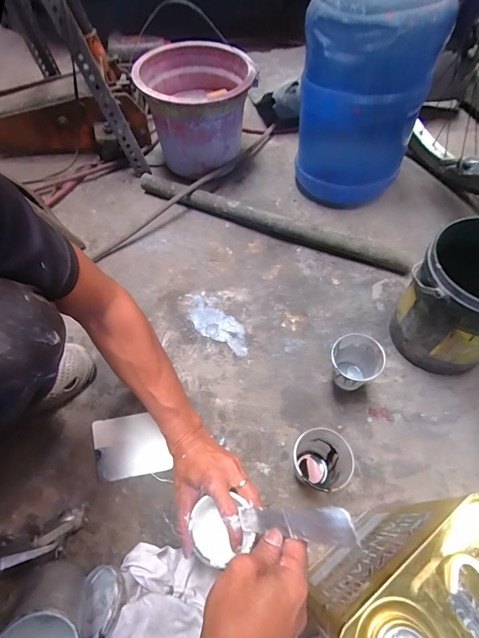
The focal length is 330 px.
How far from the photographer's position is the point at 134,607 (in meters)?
0.396

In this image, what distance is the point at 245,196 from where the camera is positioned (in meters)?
0.866

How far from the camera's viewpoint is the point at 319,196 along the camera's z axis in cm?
83.0

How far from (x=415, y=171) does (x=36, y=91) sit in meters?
1.055

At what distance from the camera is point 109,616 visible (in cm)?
38.3

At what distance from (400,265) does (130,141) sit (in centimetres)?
71.5

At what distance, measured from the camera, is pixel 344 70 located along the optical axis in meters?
0.603

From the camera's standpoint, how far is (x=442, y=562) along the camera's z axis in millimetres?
242

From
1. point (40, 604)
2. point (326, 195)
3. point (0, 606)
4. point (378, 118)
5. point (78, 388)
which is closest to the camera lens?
point (40, 604)

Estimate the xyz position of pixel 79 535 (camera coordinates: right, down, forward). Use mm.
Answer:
(-229, 312, 471)

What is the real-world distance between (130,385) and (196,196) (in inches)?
21.11

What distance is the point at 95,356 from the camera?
0.614 m

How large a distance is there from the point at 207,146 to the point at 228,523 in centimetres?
78.9

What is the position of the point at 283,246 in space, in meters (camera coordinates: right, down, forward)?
(0.103, -0.169, 0.765)

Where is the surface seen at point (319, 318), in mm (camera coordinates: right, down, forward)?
(158, -2, 648)

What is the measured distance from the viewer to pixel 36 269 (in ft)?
0.964

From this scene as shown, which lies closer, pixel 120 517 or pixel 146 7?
pixel 120 517

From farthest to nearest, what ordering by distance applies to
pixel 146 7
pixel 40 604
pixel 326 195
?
pixel 146 7 → pixel 326 195 → pixel 40 604

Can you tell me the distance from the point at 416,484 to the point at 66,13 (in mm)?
1048

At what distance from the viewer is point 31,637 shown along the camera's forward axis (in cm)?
37.3

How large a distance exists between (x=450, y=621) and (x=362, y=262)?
0.609 m

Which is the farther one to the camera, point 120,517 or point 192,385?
point 192,385

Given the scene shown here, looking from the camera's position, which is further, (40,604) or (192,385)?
(192,385)
